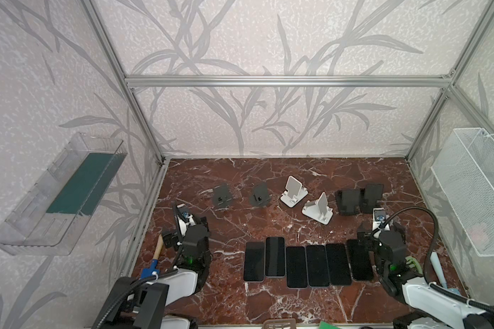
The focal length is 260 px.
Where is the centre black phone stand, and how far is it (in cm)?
(347, 198), 100.5 cm
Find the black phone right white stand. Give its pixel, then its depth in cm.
(339, 266), 89.9 cm
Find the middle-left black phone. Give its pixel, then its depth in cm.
(254, 253), 93.6 cm
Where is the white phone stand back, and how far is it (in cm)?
(295, 193), 103.7 cm
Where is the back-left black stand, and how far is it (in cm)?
(259, 196), 104.8 cm
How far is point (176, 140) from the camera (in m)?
1.216
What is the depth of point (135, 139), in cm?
108.9
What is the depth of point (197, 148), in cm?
125.9
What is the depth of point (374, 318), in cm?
80.6
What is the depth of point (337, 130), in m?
1.190
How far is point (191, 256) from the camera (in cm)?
69.5
